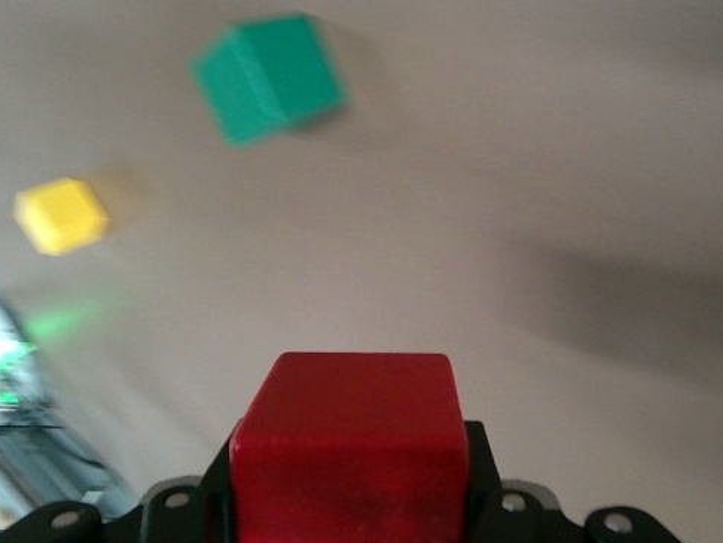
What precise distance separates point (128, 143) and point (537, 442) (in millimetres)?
382

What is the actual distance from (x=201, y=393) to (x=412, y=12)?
449 mm

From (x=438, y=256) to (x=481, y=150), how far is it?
2.65 inches

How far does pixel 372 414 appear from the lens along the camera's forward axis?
139 mm

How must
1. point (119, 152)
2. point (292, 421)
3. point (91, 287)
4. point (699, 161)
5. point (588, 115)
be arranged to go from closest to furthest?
point (292, 421)
point (699, 161)
point (588, 115)
point (119, 152)
point (91, 287)

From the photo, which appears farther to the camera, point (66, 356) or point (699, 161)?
point (66, 356)

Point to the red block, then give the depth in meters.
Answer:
(345, 448), 0.128 meters

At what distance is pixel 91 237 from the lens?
0.60m

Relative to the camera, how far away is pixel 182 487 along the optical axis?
12.6cm

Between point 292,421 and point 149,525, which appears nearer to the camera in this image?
point 149,525

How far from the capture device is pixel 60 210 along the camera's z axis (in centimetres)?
57.0

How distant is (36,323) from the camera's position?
877 mm

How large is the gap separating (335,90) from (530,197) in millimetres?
118

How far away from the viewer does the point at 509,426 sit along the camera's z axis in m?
0.32

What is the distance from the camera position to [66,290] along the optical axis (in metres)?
0.73

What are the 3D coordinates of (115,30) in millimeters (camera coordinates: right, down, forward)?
(-177, -174, 417)

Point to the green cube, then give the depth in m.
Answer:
(268, 76), 0.278 m

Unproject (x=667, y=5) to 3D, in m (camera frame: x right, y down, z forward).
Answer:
(0.105, -0.092, 0.185)

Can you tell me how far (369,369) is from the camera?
16.6 cm
